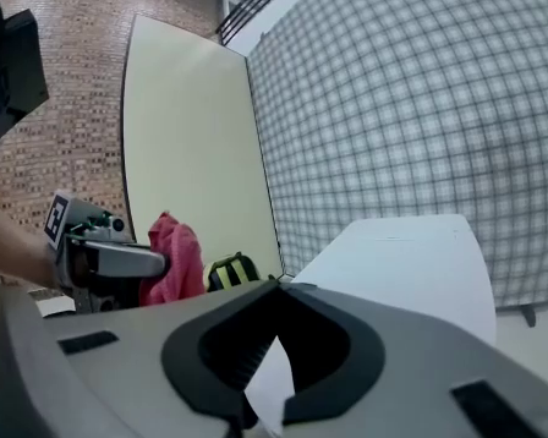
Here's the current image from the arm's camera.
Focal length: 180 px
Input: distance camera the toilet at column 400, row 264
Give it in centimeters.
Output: 35 cm
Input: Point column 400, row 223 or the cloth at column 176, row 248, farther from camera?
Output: point column 400, row 223
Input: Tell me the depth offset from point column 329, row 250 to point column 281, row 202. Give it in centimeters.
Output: 67 cm
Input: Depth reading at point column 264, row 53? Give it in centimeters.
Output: 95 cm
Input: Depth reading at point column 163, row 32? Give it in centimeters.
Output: 66 cm
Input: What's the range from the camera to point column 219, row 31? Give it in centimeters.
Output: 230 cm
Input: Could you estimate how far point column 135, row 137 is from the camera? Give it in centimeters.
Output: 67 cm
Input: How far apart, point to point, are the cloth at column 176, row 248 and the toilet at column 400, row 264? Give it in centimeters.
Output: 41 cm
